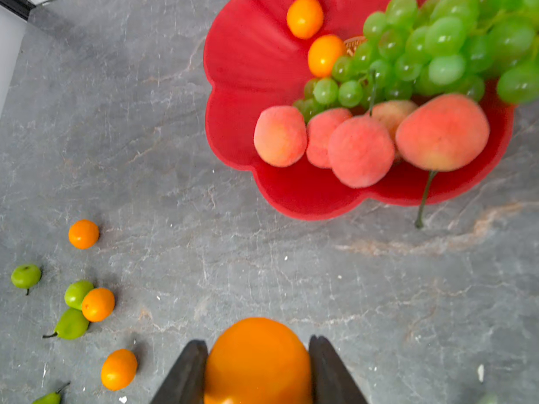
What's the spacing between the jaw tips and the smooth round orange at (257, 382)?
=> 1.9 cm.
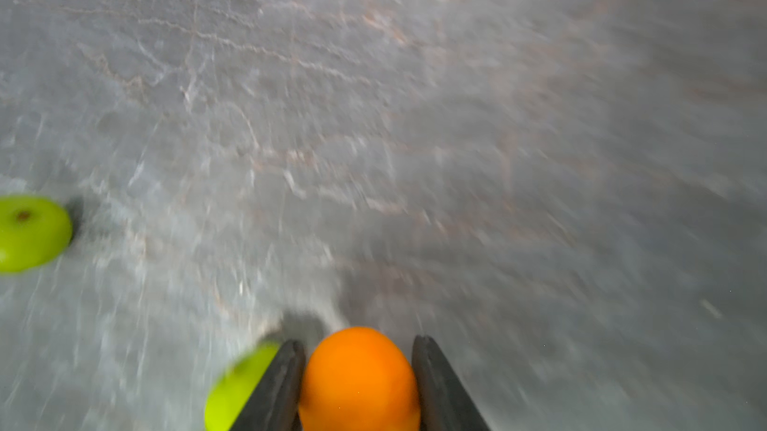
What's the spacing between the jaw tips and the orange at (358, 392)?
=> 2.2 cm.
